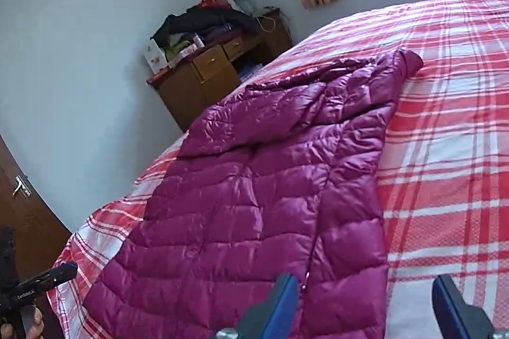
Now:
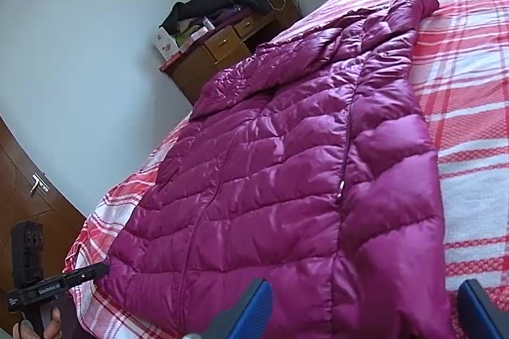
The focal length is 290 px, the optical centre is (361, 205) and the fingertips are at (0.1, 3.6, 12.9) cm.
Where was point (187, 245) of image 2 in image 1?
[175, 297]
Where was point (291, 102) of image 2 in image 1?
[271, 169]
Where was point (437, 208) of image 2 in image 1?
[381, 319]
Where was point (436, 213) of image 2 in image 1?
[380, 322]
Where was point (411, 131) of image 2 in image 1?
[369, 240]
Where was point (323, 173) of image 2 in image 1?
[293, 263]
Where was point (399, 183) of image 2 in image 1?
[356, 291]
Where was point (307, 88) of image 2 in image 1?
[287, 156]
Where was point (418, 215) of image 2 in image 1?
[369, 323]
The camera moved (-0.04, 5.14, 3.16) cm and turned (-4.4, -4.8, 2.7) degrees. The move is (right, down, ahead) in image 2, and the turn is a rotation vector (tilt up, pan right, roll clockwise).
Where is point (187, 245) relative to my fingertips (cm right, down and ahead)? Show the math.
Match in image 1: (175, 297)
Lens distortion: too large to triangulate
Depth: about 23.6 cm
Right of the camera: about -16.5 cm
Down from the camera: about 3.7 cm
Offset = (right, down, depth) - fingertips = (-16.5, 3.7, 23.6) - (0.1, 3.6, 12.9) = (-16.6, 0.1, 10.7) cm
If I closed now, would that point be between the fingertips? no
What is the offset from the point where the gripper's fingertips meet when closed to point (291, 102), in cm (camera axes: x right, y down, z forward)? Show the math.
Match in image 1: (271, 169)
Lens distortion: too large to triangulate
Depth: about 30.7 cm
Right of the camera: about -8.0 cm
Down from the camera: about -11.7 cm
Offset = (right, down, depth) - fingertips = (-8.0, -11.7, 30.7) - (0.1, 3.6, 12.9) = (-8.1, -15.3, 17.8) cm
If I closed now, would that point be between the fingertips? no
